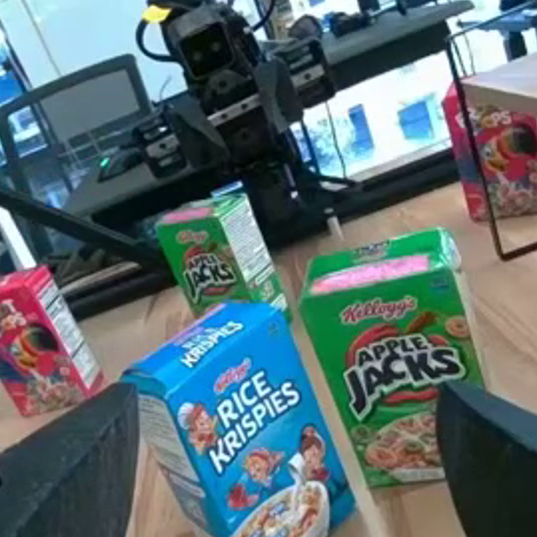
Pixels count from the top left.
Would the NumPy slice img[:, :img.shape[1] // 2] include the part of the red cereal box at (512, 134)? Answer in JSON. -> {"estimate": "no"}
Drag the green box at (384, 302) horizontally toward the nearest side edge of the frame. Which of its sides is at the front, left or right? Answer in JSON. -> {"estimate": "right"}
